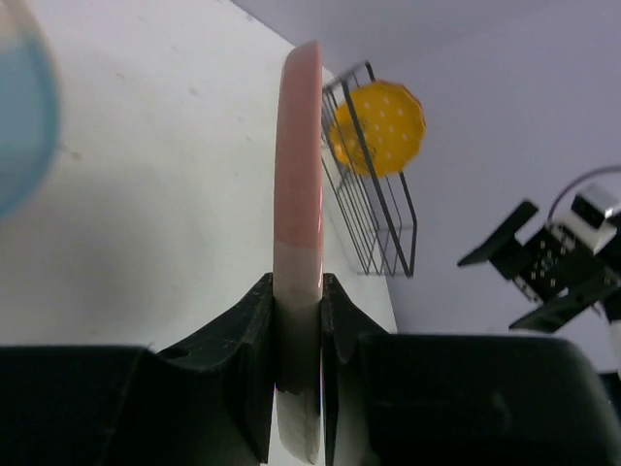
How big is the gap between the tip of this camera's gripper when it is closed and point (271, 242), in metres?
0.374

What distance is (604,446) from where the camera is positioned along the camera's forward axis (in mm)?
30

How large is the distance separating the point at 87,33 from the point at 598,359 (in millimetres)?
1100

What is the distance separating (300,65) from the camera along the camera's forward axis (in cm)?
12.2

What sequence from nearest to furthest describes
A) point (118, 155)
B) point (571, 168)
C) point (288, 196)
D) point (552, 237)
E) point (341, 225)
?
point (288, 196)
point (118, 155)
point (552, 237)
point (341, 225)
point (571, 168)

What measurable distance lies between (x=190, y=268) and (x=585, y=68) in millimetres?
957

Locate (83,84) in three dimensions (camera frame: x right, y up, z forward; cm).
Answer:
(-18.2, 12.2, 29.8)

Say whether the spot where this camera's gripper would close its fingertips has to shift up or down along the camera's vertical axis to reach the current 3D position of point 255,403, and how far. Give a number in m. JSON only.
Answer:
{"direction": "down", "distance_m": 0.018}

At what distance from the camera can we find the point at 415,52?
916mm

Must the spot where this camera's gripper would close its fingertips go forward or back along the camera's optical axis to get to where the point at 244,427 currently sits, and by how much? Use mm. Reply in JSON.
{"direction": "back", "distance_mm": 80}

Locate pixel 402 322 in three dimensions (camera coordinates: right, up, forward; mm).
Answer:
(250, -237, 1062)

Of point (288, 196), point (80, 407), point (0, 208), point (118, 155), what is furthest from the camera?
point (118, 155)

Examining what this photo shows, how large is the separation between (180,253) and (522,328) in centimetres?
38.9

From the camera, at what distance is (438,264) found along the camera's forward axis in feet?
3.307

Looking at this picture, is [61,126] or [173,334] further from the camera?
[173,334]

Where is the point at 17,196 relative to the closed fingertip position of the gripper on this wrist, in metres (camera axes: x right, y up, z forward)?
(-0.180, 0.043, 0.086)

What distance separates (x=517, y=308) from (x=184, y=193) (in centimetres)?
88.7

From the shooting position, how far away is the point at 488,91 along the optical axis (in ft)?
2.995

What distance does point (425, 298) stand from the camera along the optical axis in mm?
1031

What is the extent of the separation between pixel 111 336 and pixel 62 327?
3.7 centimetres

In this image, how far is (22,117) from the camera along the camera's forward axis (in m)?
0.243

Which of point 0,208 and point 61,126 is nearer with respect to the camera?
point 0,208

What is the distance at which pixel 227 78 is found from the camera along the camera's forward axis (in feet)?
1.614

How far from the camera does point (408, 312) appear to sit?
3.449 ft

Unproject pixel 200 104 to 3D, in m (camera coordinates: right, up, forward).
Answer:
(-0.128, 0.152, 0.430)

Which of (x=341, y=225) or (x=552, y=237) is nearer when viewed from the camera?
(x=552, y=237)

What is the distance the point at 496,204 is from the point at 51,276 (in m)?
0.940
